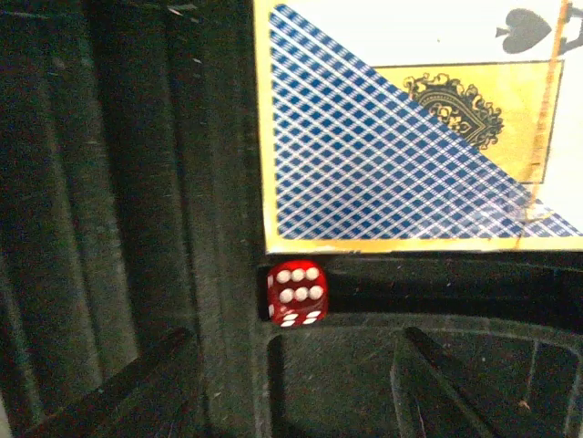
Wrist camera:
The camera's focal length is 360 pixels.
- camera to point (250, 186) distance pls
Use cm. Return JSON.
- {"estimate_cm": 10.4}
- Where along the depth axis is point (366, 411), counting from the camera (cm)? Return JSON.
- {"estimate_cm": 13.9}
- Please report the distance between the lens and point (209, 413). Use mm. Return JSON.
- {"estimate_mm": 148}
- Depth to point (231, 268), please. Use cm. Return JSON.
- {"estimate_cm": 12.8}
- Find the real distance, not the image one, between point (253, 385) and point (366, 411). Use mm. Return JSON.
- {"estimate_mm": 50}
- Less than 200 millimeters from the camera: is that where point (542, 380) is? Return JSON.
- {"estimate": true}
